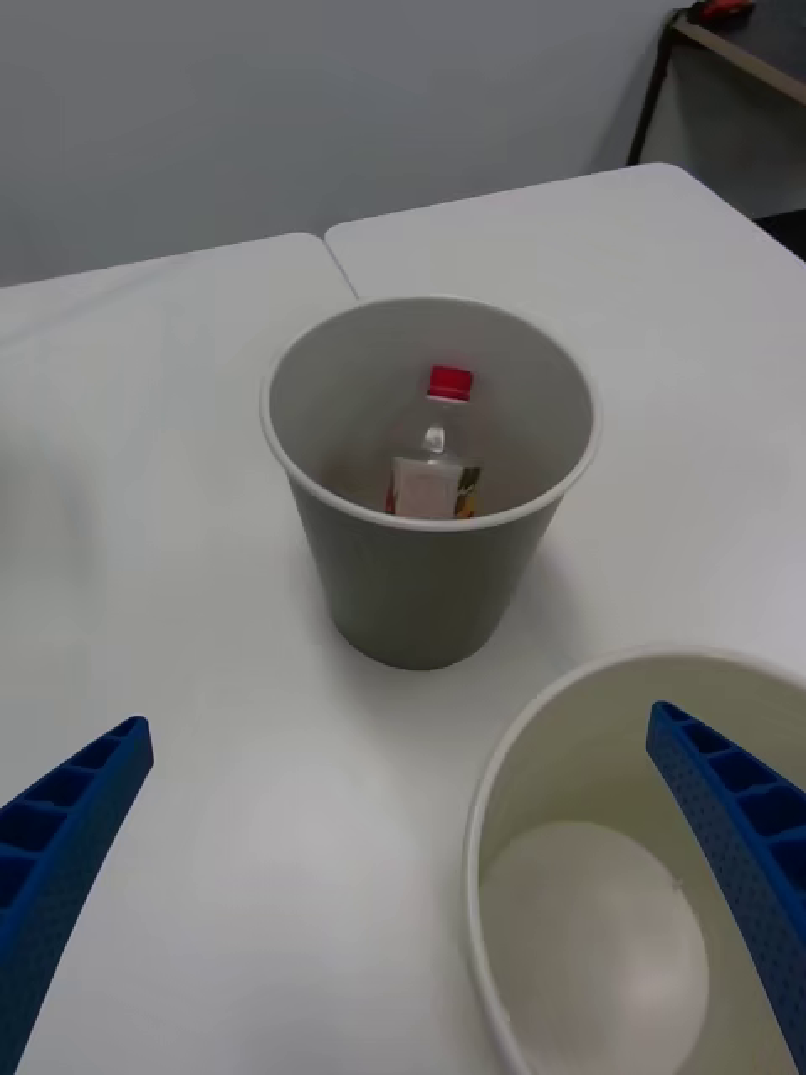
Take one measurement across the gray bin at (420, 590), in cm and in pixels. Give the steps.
Physical size ≈ 18.7 cm
Opposite edges: (269, 392), (539, 539)
Apparent size = √((539 − 269)² + (539 − 392)²) = 307 px
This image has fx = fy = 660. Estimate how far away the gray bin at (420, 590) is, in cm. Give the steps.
Distance = focal length × physical size ÷ apparent size = 660 × 18.7 ÷ 307 = 40.2 cm
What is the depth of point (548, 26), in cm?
159.3
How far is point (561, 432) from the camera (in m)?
0.447
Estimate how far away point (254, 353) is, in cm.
76.5
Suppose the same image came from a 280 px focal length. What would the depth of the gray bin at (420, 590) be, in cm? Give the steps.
Distance = focal length × physical size ÷ apparent size = 280 × 18.7 ÷ 307 = 17.1 cm
